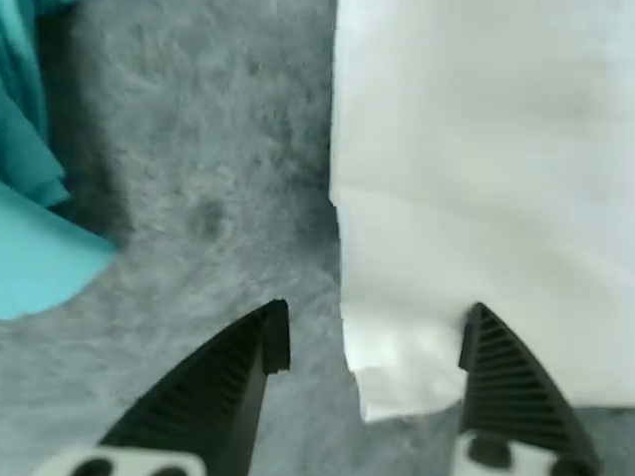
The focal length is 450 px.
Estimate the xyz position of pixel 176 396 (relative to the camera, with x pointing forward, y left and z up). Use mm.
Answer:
(91, 28, -32)

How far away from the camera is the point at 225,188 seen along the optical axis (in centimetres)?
13.7

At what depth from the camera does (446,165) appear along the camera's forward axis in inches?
5.35

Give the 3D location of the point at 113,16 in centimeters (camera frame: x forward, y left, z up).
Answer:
(12.5, 5.6, 6.1)

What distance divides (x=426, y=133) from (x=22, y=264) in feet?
0.38

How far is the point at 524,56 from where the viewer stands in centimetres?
12.9

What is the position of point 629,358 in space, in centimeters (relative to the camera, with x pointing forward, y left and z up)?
(14.6, -10.0, -3.9)

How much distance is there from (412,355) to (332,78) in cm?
8.7

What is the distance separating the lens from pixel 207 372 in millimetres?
99

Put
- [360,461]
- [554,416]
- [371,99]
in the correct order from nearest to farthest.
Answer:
[554,416], [371,99], [360,461]

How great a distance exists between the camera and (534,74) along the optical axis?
5.10 inches

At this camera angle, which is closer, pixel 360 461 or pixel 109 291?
pixel 109 291

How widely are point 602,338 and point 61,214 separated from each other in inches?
6.83

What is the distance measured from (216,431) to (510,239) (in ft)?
0.34

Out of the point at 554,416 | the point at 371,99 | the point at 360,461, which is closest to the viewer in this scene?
the point at 554,416

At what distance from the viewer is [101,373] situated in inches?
6.08

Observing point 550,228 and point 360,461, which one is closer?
point 550,228

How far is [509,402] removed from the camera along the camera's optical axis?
0.288 ft

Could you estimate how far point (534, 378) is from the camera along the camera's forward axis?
9.4 centimetres

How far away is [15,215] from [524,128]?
0.14 m

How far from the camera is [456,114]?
13.3 centimetres

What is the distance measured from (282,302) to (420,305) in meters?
0.04

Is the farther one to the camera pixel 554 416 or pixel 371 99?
pixel 371 99
